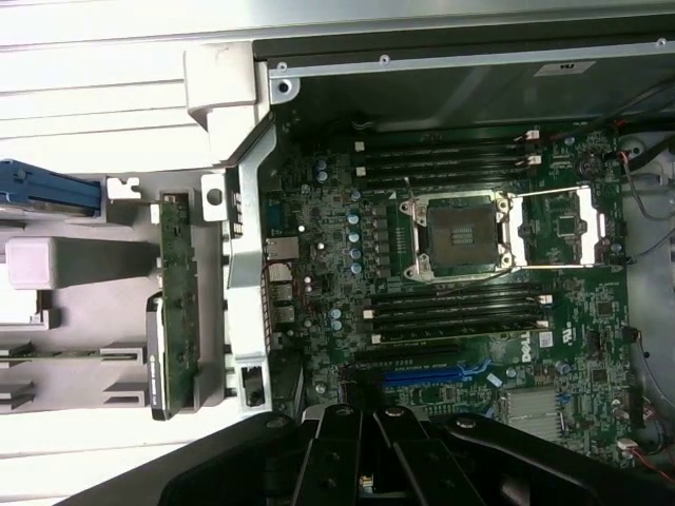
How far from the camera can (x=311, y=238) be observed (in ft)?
1.148

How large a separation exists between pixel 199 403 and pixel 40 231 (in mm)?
207

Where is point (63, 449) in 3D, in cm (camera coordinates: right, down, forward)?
(-24.7, 17.3, 37.1)

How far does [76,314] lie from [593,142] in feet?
1.551

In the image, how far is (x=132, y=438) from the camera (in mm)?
370

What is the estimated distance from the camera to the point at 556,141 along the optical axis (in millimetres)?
348

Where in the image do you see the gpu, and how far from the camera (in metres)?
(175, 306), 0.302 metres

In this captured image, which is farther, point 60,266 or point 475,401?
point 475,401

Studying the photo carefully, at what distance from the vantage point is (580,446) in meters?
0.359

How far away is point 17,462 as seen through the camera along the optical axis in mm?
372

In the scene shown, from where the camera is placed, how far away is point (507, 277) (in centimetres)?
35.2

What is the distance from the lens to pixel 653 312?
1.202 feet

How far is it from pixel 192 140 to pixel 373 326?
0.742ft

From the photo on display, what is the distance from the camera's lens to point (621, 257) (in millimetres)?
352

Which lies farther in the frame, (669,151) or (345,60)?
(669,151)

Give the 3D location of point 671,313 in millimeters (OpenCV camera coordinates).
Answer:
(301, 50, 368)

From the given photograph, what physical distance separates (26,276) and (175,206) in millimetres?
106

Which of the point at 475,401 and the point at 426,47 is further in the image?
the point at 475,401
